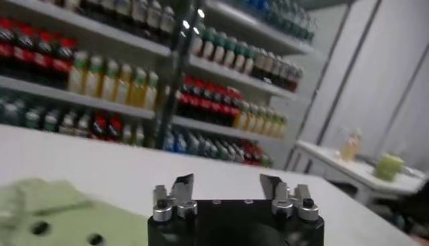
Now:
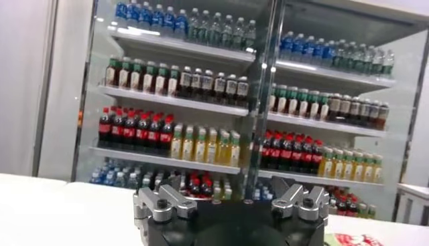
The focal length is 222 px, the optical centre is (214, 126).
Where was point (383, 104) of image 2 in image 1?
[299, 69]
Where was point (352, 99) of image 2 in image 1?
[275, 59]
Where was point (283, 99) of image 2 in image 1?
[210, 44]
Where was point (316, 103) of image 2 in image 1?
[242, 56]
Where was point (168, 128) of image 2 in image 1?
[66, 54]
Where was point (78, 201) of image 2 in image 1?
out of view
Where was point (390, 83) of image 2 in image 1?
[309, 50]
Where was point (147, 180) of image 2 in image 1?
[35, 115]
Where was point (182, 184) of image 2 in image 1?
[83, 124]
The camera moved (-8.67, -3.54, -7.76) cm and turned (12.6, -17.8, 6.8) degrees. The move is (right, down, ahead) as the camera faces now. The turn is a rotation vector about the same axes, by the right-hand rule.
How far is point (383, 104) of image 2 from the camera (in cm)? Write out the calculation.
Same point in image 1: (299, 69)
Lens distortion: small
Corrected for the turn = (299, 69) rotated by (-12.6, 17.8, -6.8) degrees = (380, 98)
Disparity in y = 98 - 104 = -6 px, too small to triangulate
Depth by eye ~ 146.7 cm
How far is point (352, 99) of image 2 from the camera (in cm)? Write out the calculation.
Same point in image 1: (275, 59)
Lens distortion: small
Corrected for the turn = (275, 59) rotated by (-12.6, 17.8, -6.8) degrees = (347, 93)
Disparity in y = 93 - 99 = -6 px, too small to triangulate
Depth by eye ~ 144.8 cm
